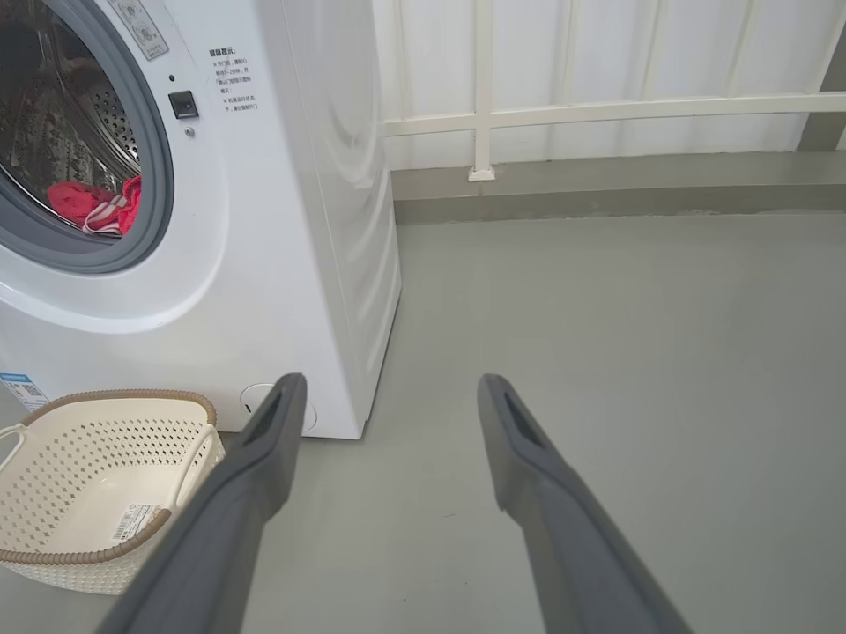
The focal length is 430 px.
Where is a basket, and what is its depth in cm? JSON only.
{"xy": [66, 516], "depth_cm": 58.1}
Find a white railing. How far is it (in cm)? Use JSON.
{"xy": [646, 106], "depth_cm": 100.5}
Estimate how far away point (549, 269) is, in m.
0.912
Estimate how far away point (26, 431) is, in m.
0.554
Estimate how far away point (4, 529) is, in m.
0.507
